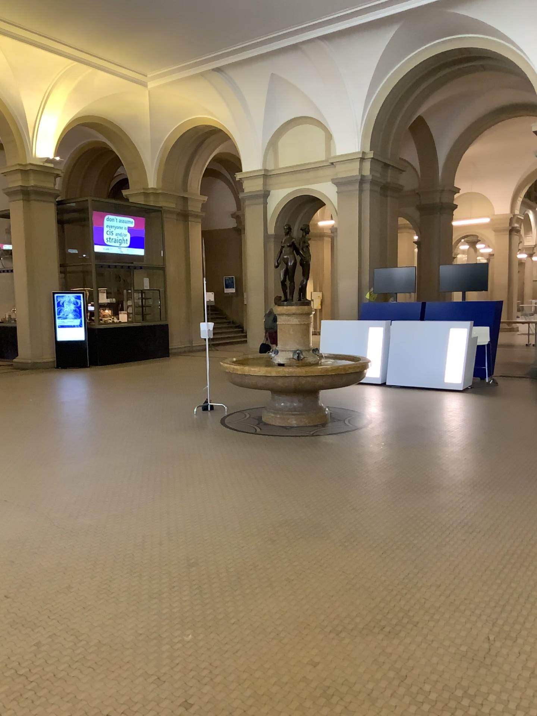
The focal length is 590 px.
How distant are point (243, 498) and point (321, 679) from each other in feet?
7.43

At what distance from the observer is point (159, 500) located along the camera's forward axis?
15.2 feet

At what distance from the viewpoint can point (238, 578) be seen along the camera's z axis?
3365mm

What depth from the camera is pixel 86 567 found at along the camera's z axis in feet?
11.6

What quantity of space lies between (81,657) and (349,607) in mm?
1313

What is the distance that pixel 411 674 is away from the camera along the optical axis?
2506 mm

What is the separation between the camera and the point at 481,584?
128 inches

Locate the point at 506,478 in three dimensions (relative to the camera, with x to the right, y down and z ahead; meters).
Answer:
(1.99, 1.07, 4.96)

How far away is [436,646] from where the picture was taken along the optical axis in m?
2.69

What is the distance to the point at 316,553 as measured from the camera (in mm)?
3682

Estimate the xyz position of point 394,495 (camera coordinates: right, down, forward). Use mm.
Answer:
(1000, 1141, 4680)

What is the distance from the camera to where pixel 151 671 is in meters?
2.55

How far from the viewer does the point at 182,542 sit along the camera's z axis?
12.7ft

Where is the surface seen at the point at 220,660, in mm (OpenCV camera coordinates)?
(-205, 1367, 2621)
